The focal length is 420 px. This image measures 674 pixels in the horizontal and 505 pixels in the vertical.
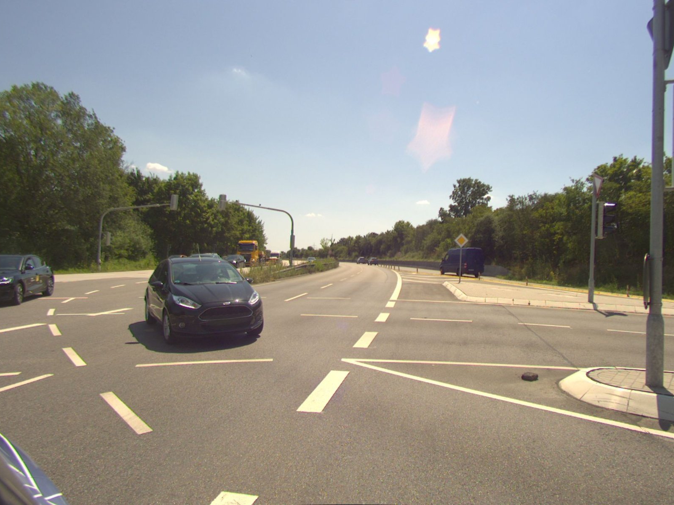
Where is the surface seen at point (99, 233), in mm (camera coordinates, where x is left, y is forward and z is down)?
(21014, 38133, -1666)

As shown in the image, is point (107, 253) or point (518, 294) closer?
point (518, 294)

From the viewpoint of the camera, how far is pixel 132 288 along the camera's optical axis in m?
19.7

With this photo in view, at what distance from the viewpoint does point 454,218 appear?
69901 mm

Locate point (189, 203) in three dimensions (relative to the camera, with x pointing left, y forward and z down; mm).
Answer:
(19544, 56749, -6431)

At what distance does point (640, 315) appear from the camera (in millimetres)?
11979

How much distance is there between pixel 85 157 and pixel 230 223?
32932mm

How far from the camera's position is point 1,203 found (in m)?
32.5

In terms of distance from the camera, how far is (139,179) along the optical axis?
60489mm

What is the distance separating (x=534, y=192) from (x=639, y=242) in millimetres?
11012

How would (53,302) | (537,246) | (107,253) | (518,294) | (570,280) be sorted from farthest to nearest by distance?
(107,253) → (537,246) → (570,280) → (518,294) → (53,302)

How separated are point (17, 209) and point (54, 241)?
23.4 ft

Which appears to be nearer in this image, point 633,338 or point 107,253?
point 633,338

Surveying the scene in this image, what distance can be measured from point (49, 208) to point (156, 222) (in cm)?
1772

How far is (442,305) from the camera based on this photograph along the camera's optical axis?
13.8m

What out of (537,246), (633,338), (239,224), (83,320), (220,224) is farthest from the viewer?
(239,224)

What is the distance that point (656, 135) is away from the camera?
437 centimetres

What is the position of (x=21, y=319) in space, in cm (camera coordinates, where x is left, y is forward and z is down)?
(746, 1025, 153)

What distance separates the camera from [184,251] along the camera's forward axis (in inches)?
2370

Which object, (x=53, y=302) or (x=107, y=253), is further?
(x=107, y=253)

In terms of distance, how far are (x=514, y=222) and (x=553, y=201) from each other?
4844 millimetres

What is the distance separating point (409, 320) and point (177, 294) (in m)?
5.44

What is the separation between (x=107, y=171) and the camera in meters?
39.5
